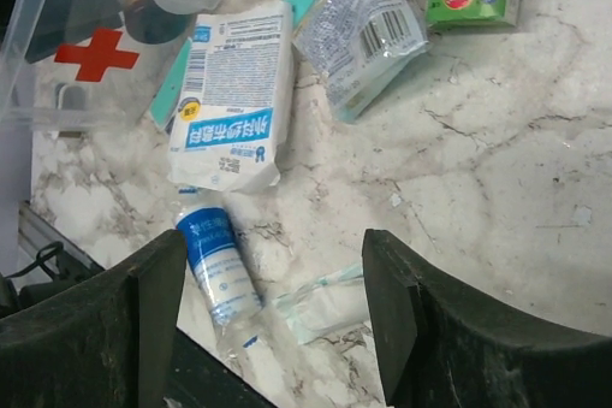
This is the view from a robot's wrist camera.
From the camera's view, which side of the red cross should I push, right or left, to slide it toward the white pouch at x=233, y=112?
1. left
2. right
Answer: 1.
Which side of the red cross needs a block so the white pouch can't slide sideways into it, right or left, from the camera's view?
1. right
2. left
Answer: 1.
